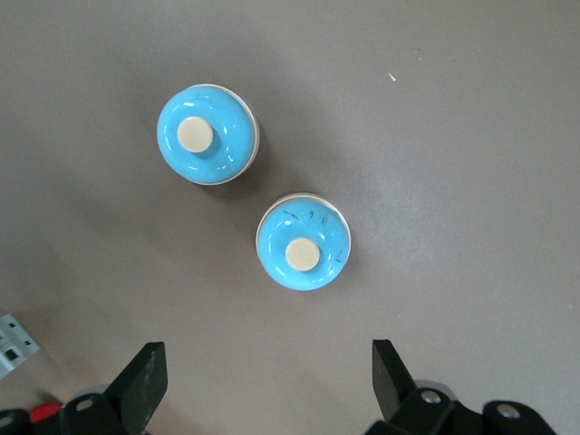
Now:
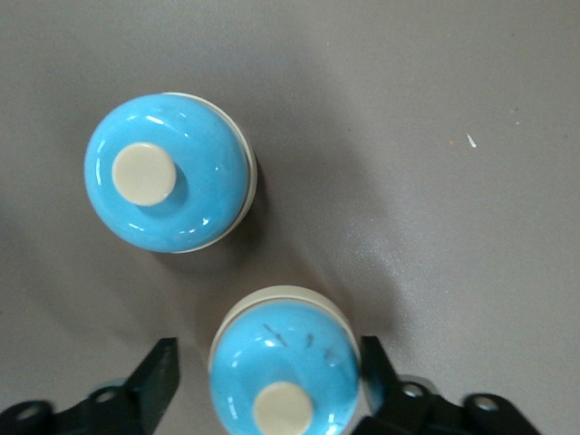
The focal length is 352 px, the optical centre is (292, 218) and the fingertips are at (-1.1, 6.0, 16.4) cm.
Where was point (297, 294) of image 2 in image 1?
[299, 195]
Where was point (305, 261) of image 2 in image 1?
[300, 176]
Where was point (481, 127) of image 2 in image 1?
[397, 66]
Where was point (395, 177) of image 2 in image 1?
[346, 110]
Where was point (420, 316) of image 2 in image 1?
[379, 198]
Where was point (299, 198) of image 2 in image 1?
[287, 137]
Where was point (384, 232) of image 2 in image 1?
[346, 148]
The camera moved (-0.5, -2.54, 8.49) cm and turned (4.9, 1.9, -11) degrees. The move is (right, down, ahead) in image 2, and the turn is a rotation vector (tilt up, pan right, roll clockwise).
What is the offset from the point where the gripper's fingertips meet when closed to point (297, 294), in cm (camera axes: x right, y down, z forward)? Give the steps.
Same point in image 1: (299, 195)
Lens distortion: small
Without the rotation = (299, 195) rotated by (-4.9, -1.9, 11) degrees = (289, 226)
Shift in y = 226 - 294 = -68 px
Pixels from centre = 226 - 218 = 8 px
Depth = (focal length * move down - pixels from centre * move ahead) / shift = (352 * (-2.54) - 8 * 8.49) / (-68) = (-894.08 - 67.92) / (-68) = -962 / (-68) = 14.1 cm
Right of the camera = (x - centre x) * depth / focal length = (297 - 292) * 14.1 / 352 = 0.2 cm
Down from the camera = (y - centre y) * depth / focal length = (294 - 218) * 14.1 / 352 = 3.0 cm
From the fingertips = (right, down, depth) - fingertips = (0.2, 3.0, 14.1) - (-1.1, 6.0, 16.4) = (1.3, -3.0, -2.3) cm
If I closed now, would that point be between the fingertips? no
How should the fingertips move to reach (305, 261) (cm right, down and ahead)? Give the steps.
Same point in image 1: (300, 176)
Lens distortion: small
Without the rotation = (300, 176) rotated by (-4.9, -1.9, 11) degrees = (293, 207)
Shift in y = 207 - 261 = -54 px
Pixels from centre = 207 - 218 = -11 px
Depth = (focal length * move down - pixels from centre * move ahead) / shift = (352 * (-2.54) - (-11) * 8.49) / (-54) = (-894.08 - (-93.39)) / (-54) = -800.69 / (-54) = 14.8 cm
Right of the camera = (x - centre x) * depth / focal length = (305 - 292) * 14.8 / 352 = 0.5 cm
Down from the camera = (y - centre y) * depth / focal length = (261 - 218) * 14.8 / 352 = 1.8 cm
From the fingertips = (right, down, depth) - fingertips = (0.5, 1.8, 14.8) - (-1.1, 6.0, 16.4) = (1.6, -4.2, -1.6) cm
If I closed now, would that point be between the fingertips? no
